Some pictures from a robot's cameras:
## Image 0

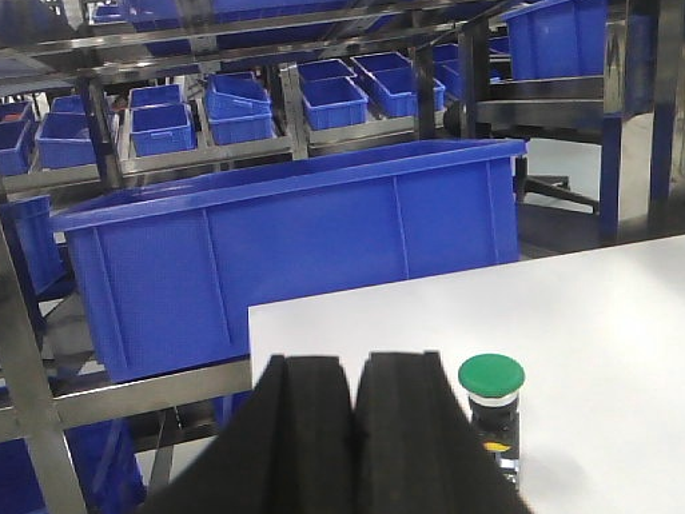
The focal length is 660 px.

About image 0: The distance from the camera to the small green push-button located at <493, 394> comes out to 14.2 inches.
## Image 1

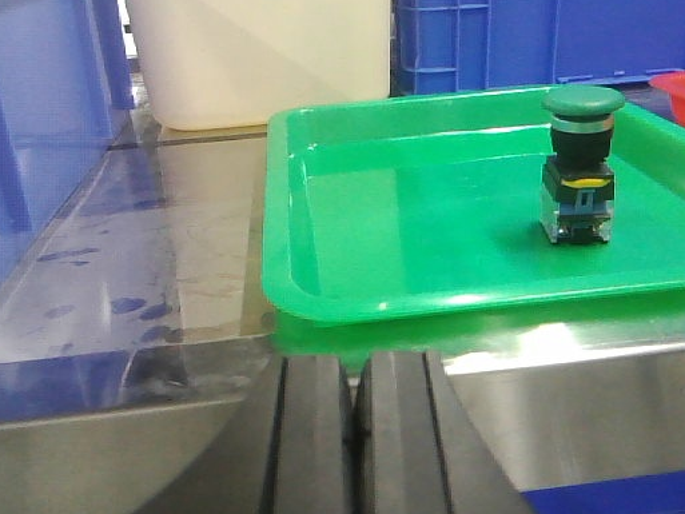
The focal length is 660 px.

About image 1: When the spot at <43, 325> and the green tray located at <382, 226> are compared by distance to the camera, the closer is the spot at <43, 325>.
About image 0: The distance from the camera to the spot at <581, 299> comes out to 23.1 inches.
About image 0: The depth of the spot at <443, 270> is 27.1 inches.
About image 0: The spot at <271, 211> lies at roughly 25.1 inches from the camera.
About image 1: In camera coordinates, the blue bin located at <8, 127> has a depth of 13.8 inches.
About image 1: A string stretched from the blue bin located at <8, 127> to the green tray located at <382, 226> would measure 8.2 inches.
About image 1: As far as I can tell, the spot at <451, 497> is 3.0 inches from the camera.
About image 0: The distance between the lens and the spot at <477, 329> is 22.1 inches.
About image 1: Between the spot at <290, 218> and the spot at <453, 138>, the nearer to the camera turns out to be the spot at <290, 218>.
